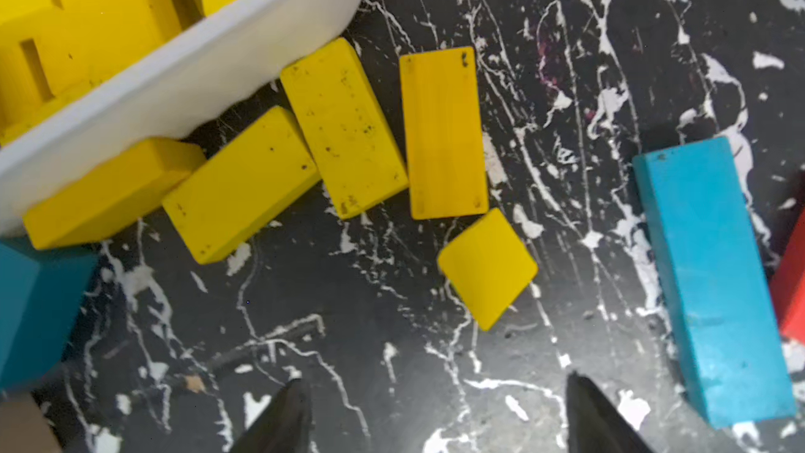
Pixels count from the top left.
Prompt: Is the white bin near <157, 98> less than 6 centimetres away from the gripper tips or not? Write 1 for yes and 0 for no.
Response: 0

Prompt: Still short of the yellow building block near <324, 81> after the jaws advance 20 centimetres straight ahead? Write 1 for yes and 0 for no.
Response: 0

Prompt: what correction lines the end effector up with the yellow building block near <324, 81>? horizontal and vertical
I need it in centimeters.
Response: left by 4.4 centimetres / up by 4.5 centimetres

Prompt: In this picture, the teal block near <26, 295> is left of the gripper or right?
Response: left

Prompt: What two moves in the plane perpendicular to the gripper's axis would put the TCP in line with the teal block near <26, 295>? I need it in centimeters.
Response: left by 15.8 centimetres / down by 2.4 centimetres

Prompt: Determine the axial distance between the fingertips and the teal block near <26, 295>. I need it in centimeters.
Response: 5.8 centimetres

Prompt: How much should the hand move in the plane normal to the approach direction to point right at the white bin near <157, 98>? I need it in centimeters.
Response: left by 8.5 centimetres / up by 5.0 centimetres

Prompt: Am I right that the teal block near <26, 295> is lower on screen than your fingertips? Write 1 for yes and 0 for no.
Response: 0

